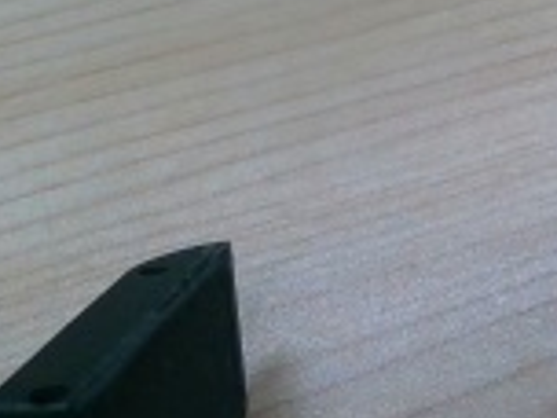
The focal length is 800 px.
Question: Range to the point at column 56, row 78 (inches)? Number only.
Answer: 5.6

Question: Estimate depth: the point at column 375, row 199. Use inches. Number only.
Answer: 4.7

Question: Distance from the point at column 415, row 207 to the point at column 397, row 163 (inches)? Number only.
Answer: 0.3

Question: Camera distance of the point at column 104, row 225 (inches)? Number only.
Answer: 5.0

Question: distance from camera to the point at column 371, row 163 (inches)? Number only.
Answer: 4.8

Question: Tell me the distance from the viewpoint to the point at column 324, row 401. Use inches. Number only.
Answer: 4.1

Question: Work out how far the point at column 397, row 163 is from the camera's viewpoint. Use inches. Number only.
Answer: 4.8

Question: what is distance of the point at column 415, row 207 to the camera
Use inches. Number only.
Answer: 4.6

